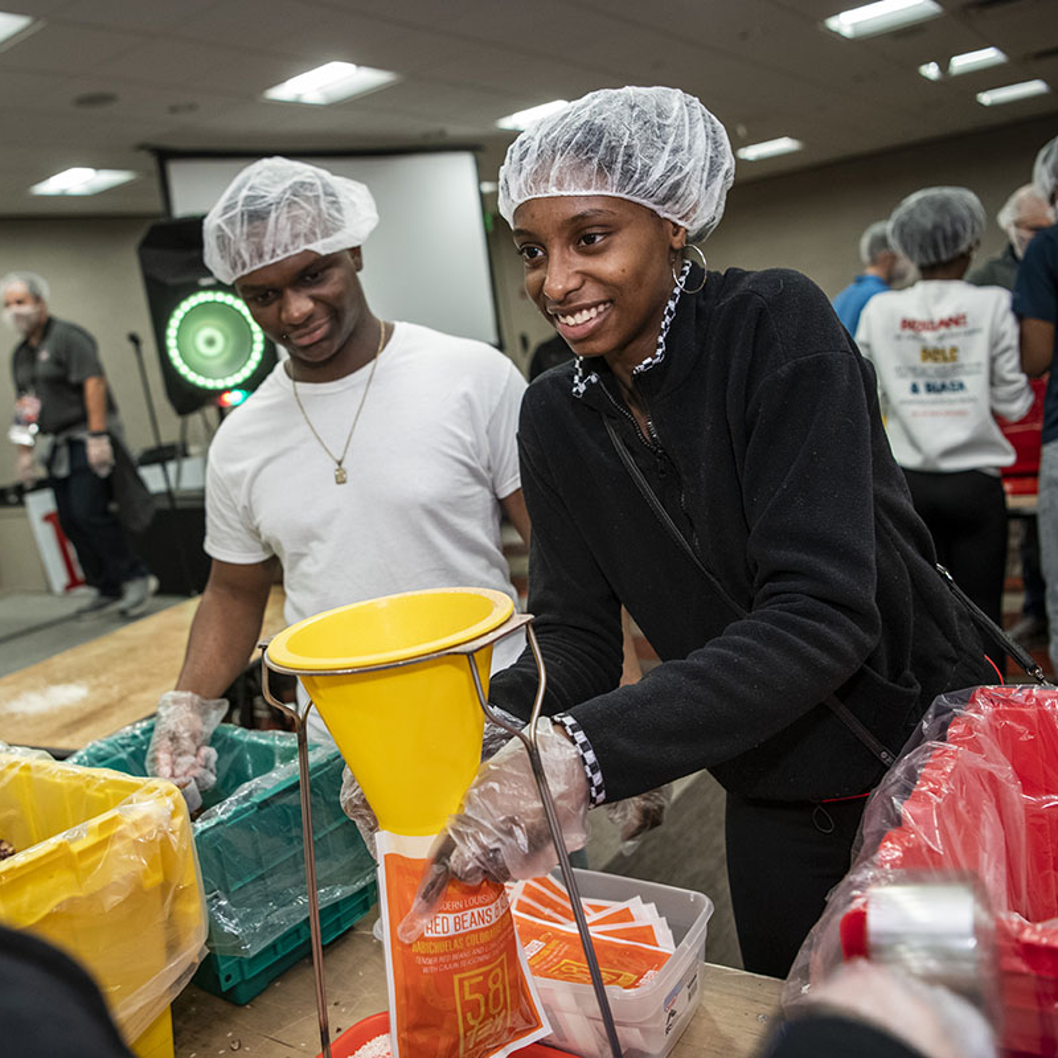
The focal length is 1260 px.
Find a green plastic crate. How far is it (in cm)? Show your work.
Pixel: (261, 851)
Edge pixels: (213, 733), (302, 955)
Apparent size = √((302 − 213)² + (955 − 733)²) = 239 px
Actual size ≈ 30.0 cm
Depth = focal length × actual size / apparent size = 1260 × 30.0 / 239 = 158.2 cm
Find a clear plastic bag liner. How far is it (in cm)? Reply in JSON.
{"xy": [60, 860], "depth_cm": 132.6}
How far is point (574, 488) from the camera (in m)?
1.615
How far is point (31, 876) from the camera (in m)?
1.313
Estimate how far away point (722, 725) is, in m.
1.303
